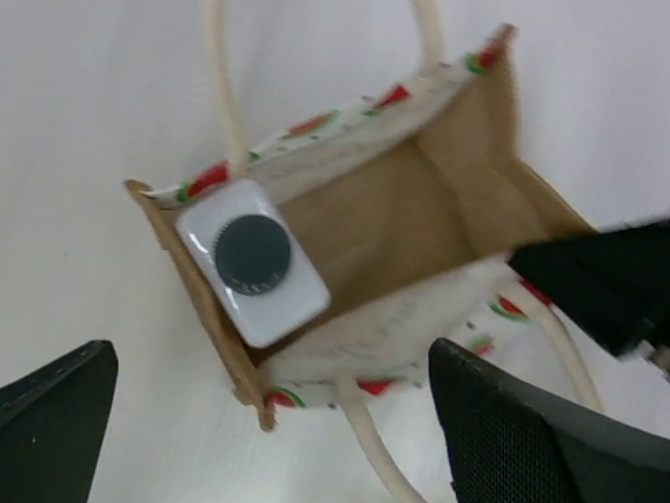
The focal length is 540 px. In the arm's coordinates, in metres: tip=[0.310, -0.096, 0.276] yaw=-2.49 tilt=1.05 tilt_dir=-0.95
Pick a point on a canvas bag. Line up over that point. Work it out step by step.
Canvas bag: at (402, 185)
Spot straight below the gripper: (256, 365)
Offset right in the picture ≈ 0.117 m
Offset up in the picture ≈ 0.141 m
Picture right, in the arm's axes = (cos(yaw), sin(yaw)) = (cos(-2.49), sin(-2.49)) = (-0.795, -0.606)
Picture up, in the arm's axes = (-sin(yaw), cos(yaw)) = (0.606, -0.795)
Move = offset right * picture right + offset up * picture up = 0.117 * (-0.795, -0.606) + 0.141 * (0.606, -0.795) = (-0.008, -0.183) m
New position = tip + move = (0.310, -0.096) + (-0.008, -0.183) = (0.302, -0.279) m
Length of the move = sqrt((-0.008)^2 + (-0.183)^2) = 0.183 m
Lined up already (within 0.02 m)? 0.183 >= 0.02, so no
